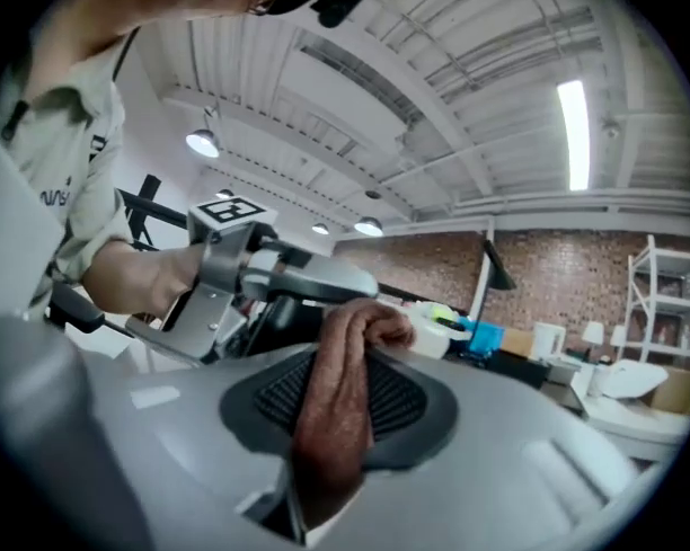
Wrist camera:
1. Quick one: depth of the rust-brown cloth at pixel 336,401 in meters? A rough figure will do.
Estimated at 0.1 metres.
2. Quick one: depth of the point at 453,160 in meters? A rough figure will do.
Estimated at 1.8 metres.
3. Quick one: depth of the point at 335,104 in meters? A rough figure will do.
Estimated at 1.3 metres.
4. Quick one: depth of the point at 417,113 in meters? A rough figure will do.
Estimated at 1.3 metres.
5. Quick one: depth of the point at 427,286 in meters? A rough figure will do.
Estimated at 2.9 metres.
